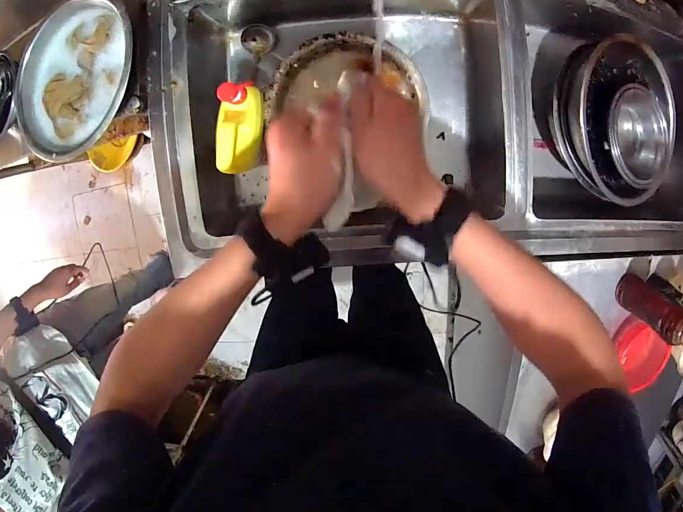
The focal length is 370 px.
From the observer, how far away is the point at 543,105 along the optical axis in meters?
0.64

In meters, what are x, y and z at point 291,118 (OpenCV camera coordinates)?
(-0.043, -0.118, 0.297)

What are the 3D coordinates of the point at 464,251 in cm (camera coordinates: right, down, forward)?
(10.2, -0.4, 29.5)

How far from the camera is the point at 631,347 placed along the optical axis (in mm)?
600

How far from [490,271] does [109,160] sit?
1.23m

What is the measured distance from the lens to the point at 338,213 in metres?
0.32

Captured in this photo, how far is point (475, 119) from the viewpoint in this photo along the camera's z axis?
0.67 metres

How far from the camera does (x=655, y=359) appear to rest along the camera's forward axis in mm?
596

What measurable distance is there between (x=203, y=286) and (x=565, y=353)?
1.062ft

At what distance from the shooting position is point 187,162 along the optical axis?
54.0 centimetres

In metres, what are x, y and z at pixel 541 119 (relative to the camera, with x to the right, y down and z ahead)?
(0.421, -0.299, 0.659)

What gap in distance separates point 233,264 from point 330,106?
6.20 inches

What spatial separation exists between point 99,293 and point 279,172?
0.77 m

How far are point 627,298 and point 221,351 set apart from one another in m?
1.48

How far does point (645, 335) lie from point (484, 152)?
55.1 centimetres

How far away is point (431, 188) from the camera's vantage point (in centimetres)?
29.4

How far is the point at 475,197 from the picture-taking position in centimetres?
67.3

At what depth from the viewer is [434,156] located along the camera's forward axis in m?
0.71
